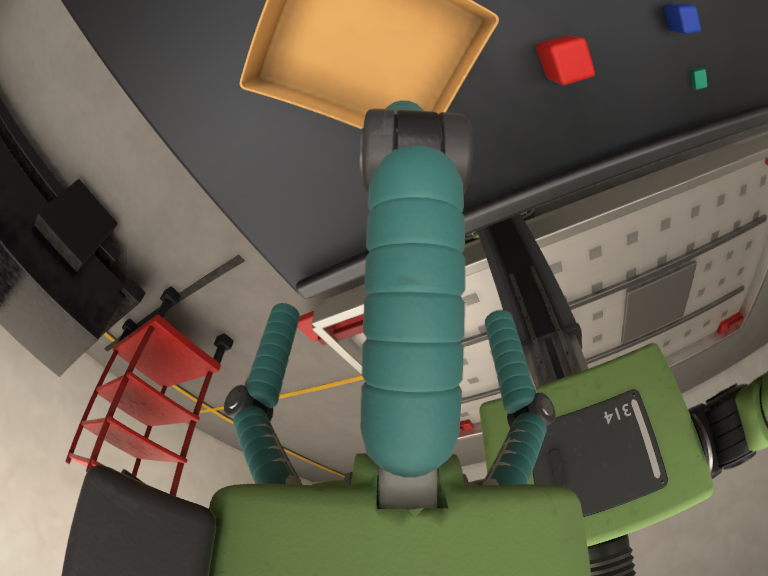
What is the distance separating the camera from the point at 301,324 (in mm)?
1686

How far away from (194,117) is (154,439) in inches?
161.54

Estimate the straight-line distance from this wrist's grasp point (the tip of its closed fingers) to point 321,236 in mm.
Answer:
386

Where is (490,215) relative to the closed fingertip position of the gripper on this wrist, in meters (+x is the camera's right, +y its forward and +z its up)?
(0.142, 0.298, 0.091)

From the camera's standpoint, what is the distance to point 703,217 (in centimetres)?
114.5

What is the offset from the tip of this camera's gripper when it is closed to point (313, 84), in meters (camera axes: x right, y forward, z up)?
(-0.089, 0.205, 0.235)

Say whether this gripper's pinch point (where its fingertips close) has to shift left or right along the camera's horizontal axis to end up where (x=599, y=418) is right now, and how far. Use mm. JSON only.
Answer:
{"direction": "right", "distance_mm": 256}

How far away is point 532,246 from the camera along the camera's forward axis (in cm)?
81.5

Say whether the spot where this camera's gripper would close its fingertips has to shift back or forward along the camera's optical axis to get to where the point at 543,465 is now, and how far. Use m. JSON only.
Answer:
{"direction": "forward", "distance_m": 0.187}

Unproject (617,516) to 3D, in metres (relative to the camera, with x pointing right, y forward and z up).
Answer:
(0.252, 0.229, -0.247)

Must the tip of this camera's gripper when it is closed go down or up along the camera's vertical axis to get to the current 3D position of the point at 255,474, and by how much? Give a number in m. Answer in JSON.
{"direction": "down", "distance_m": 0.066}

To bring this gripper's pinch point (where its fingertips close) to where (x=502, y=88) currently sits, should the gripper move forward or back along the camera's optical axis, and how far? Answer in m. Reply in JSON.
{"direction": "forward", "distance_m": 0.202}

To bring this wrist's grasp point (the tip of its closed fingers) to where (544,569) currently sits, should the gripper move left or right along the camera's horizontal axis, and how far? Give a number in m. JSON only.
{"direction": "right", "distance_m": 0.016}

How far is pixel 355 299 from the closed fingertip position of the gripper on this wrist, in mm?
1414

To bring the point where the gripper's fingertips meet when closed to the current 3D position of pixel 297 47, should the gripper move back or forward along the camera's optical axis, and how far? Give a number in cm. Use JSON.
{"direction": "forward", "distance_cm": 17.2}

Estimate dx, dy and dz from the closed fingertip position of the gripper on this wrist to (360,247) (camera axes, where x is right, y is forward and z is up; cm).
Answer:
(-4.1, 37.9, 5.4)

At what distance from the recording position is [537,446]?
96 millimetres

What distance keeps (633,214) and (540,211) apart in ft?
1.557

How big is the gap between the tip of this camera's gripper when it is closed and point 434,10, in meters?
0.335

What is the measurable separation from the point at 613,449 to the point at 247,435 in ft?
1.270
